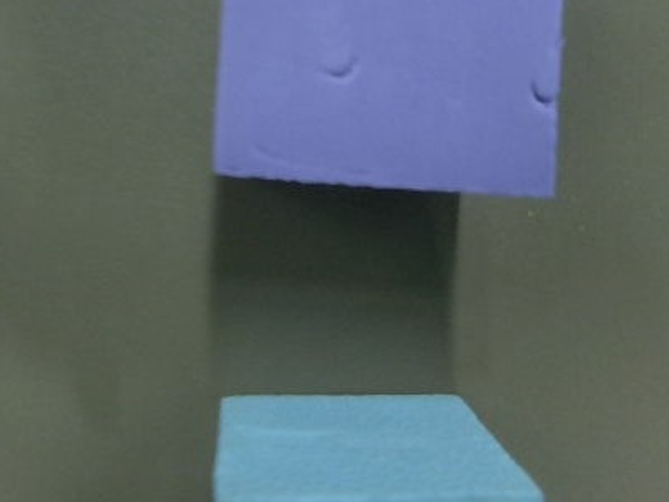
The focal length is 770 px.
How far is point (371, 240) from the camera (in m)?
0.195
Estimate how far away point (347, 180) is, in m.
0.136
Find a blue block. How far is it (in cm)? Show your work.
Pixel: (331, 469)
Edge pixels: (215, 470), (522, 470)
Apparent size = 522 - 215 = 307 px
Physical size ≈ 5.8 cm
Depth = focal length * physical size / apparent size = 770 * 5.8 / 307 = 14.5 cm
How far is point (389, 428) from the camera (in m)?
0.168
